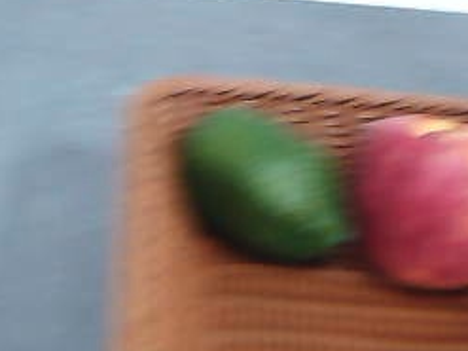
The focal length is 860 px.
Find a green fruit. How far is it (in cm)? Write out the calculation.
Location: (264, 188)
Endpoints: (184, 140), (346, 238)
Apparent size = sqrt((346 - 184)^2 + (238 - 140)^2) = 189 px
Physical size: about 8.2 cm
Depth = focal length * physical size / apparent size = 860 * 8.2 / 189 = 37.3 cm
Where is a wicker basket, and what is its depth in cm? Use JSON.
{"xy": [226, 331], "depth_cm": 34.0}
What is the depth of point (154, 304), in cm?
26.6
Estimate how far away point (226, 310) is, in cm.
35.1
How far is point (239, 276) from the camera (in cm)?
37.1
